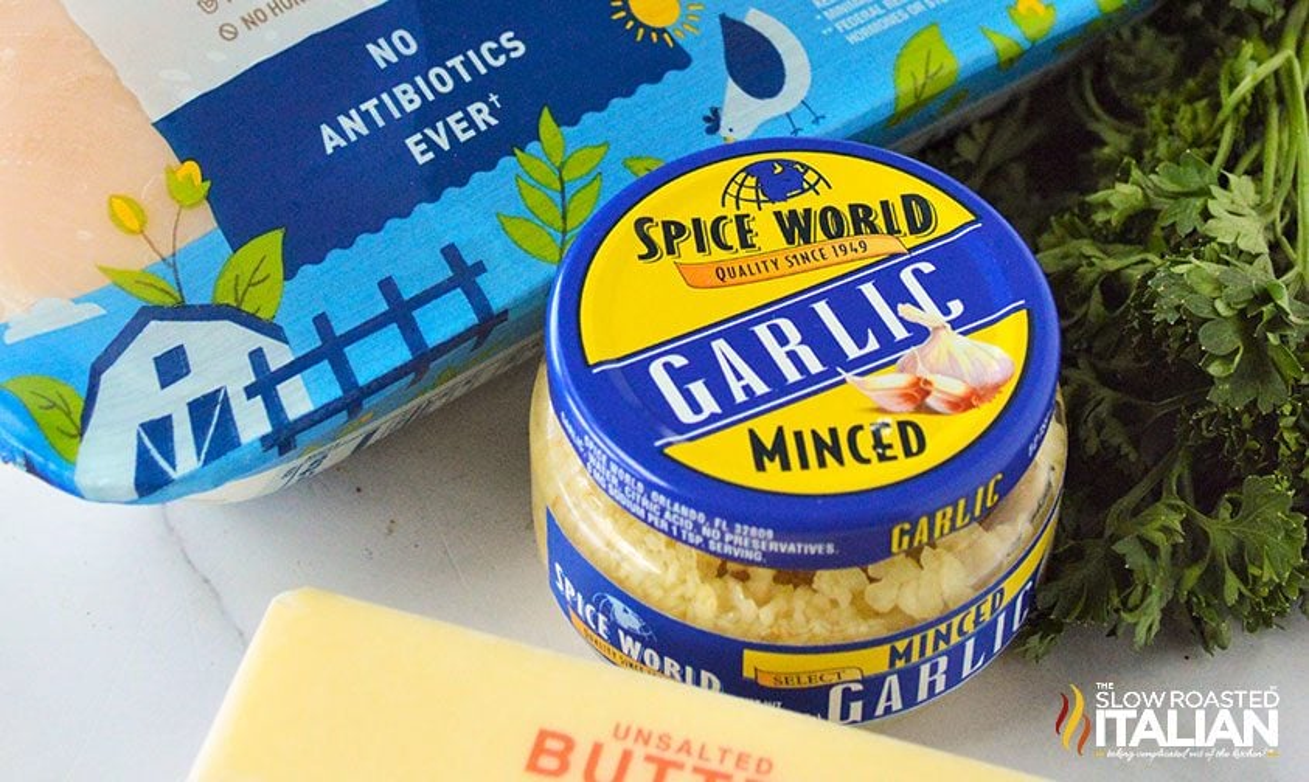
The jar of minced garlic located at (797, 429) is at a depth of 27.4 cm.
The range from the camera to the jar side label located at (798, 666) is 28.1 cm.
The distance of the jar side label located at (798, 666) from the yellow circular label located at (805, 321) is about 4.3 cm.
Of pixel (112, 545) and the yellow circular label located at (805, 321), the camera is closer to the yellow circular label located at (805, 321).
